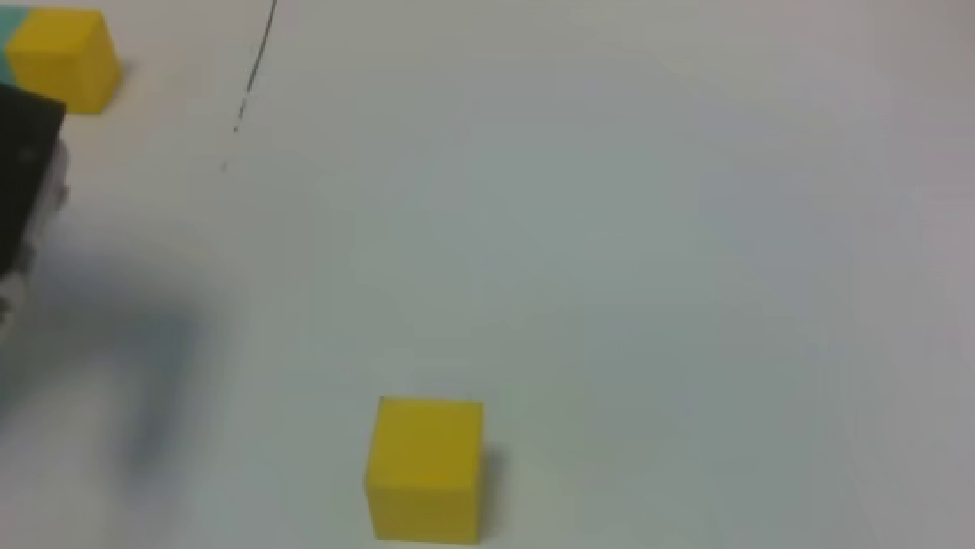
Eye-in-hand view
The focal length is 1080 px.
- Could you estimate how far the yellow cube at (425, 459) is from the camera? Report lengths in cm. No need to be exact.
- 39 centimeters
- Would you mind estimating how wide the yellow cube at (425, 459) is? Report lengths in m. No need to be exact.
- 0.04 meters
